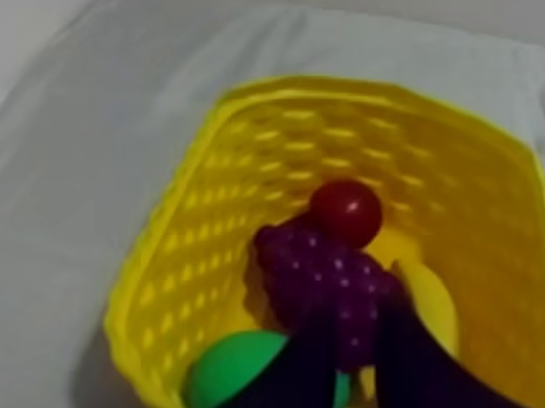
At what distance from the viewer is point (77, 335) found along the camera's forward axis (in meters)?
0.325

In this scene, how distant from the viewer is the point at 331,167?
0.366 metres

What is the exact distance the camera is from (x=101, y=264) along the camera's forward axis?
0.366 meters

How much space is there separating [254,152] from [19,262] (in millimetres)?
190

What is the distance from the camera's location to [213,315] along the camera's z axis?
312mm

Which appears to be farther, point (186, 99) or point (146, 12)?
point (146, 12)

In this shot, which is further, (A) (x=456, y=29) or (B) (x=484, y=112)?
(A) (x=456, y=29)

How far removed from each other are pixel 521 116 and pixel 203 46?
0.342 metres

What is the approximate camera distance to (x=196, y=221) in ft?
0.949

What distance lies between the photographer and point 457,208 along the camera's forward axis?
13.20 inches

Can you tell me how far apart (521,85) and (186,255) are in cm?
42.8

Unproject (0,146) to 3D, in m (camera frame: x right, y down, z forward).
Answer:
(-0.252, -0.050, 0.459)

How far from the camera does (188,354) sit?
0.914 feet

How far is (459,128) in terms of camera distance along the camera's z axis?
322 millimetres

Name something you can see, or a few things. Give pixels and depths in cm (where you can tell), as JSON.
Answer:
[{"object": "small red fruit", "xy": [345, 211], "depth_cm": 33.6}, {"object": "yellow basket", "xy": [494, 201], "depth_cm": 30.6}, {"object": "yellow banana", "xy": [432, 309]}, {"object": "green pear", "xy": [232, 369]}]

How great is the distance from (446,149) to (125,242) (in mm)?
227

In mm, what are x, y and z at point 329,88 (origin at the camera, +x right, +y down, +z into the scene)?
(35, -71, 331)

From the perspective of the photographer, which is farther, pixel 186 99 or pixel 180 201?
pixel 186 99
